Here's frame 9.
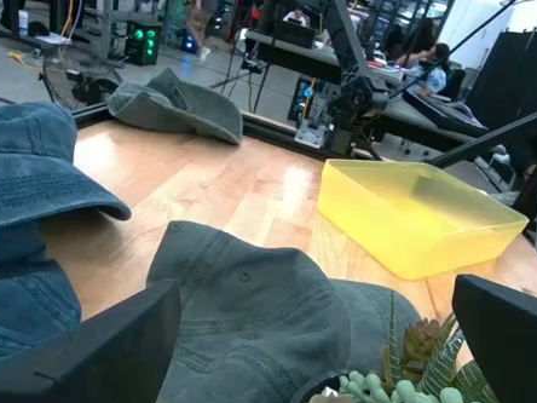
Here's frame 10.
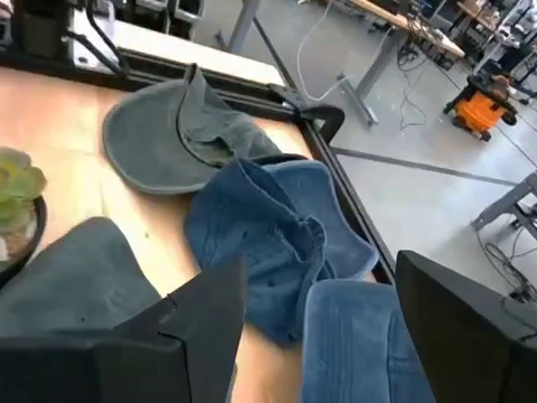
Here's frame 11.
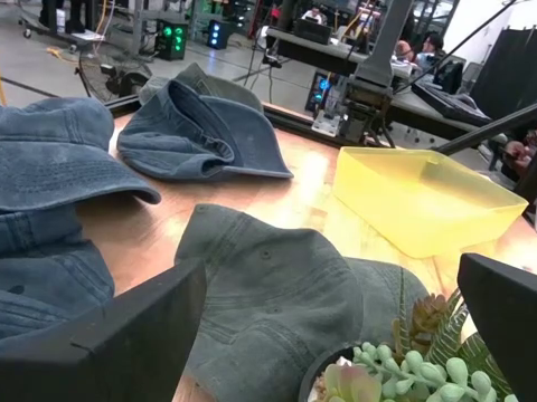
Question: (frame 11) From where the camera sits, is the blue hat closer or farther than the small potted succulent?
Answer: farther

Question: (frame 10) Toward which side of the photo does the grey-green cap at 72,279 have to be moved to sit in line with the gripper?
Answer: right

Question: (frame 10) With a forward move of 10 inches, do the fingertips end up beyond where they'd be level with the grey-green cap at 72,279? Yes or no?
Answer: yes

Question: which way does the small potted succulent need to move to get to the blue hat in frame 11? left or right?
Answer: left

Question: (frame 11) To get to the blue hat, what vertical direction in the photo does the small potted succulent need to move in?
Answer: up

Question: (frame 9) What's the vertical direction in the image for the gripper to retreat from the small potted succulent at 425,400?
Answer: up

